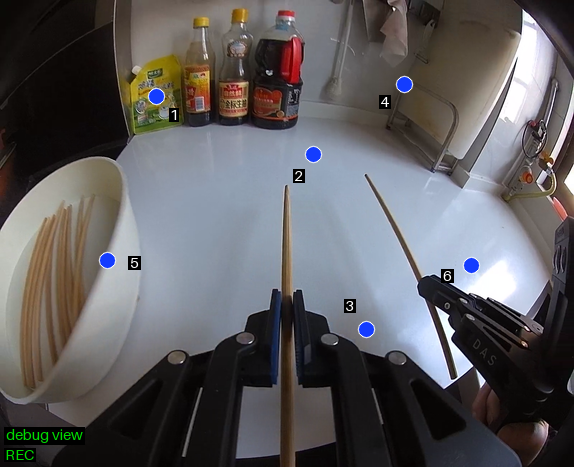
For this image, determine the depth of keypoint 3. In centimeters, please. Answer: ~18.4 cm
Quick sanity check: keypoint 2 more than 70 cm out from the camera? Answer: No
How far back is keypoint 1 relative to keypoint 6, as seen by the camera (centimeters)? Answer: ~9.7 cm
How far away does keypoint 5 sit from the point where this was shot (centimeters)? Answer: ~10.5 cm
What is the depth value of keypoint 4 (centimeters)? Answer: ~40.8 cm
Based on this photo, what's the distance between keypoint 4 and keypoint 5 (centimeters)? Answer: ~67.3 cm
